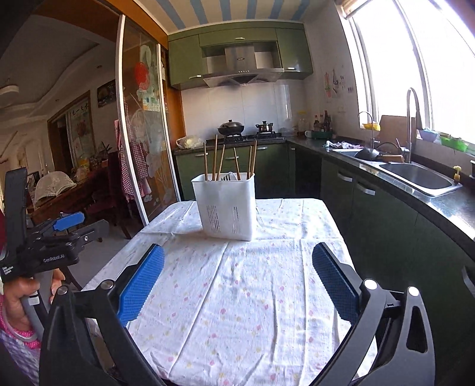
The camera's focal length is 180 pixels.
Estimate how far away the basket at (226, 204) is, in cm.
45.6
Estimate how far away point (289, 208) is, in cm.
57.7
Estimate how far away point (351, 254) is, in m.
0.763
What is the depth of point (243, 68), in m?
1.807
